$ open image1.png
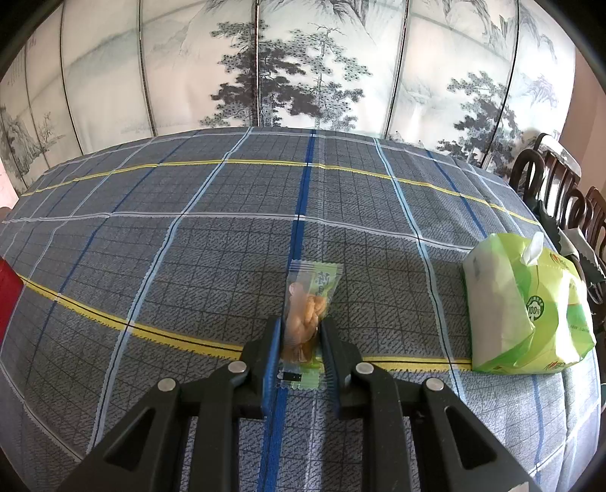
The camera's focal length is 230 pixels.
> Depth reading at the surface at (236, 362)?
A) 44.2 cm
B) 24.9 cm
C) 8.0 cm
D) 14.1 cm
C
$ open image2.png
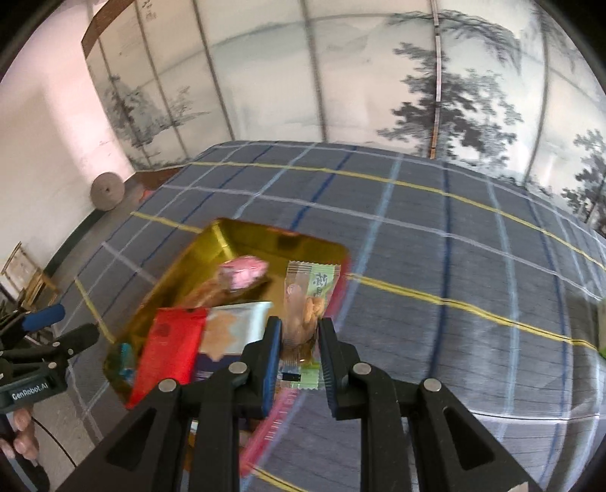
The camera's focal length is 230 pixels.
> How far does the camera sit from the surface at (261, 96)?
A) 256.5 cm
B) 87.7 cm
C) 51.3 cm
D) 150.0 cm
B
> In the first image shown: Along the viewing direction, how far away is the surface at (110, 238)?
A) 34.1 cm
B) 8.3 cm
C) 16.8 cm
C
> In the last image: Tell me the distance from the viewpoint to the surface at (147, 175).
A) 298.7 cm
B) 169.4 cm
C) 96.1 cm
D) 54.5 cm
B
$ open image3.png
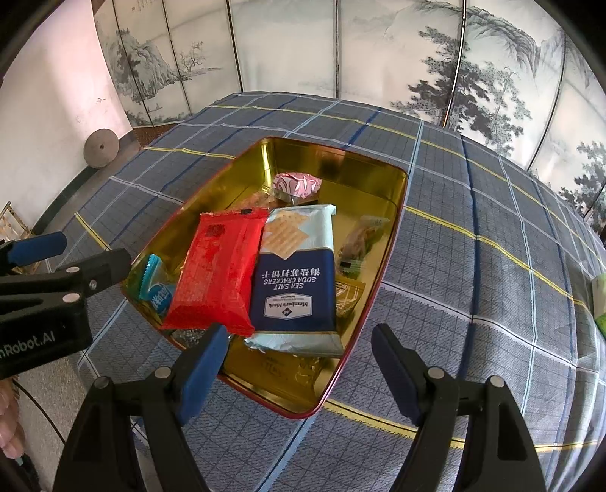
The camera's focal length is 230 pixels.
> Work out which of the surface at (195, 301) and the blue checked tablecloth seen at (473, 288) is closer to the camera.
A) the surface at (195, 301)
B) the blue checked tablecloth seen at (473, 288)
A
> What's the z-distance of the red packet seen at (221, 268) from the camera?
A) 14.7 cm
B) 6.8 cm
A
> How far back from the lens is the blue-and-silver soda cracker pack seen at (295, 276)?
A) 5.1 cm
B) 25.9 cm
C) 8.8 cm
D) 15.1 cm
D
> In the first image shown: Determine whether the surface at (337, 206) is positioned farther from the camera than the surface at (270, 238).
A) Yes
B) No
A
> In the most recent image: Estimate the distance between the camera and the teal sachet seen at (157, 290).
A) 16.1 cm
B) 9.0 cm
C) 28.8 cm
A
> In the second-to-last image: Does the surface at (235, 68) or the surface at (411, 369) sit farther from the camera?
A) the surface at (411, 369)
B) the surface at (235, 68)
B
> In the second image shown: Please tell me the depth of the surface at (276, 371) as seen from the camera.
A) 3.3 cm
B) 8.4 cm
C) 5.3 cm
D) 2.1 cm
B
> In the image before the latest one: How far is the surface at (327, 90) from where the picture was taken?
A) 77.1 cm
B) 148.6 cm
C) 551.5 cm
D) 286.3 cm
A
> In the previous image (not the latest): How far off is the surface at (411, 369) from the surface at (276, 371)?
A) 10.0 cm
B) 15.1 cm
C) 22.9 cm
B
